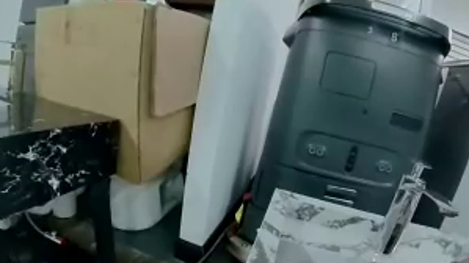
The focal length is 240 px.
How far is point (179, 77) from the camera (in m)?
0.610
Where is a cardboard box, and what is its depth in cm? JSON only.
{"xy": [118, 77], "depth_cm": 51.6}
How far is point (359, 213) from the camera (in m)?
0.446
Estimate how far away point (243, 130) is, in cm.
98.8
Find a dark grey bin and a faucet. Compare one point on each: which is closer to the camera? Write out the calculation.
Dark grey bin: pixel (369, 124), depth ~ 72.4 cm
Faucet: pixel (407, 208), depth ~ 36.7 cm
Comparison: 36.7 < 72.4
Closer to the camera: faucet
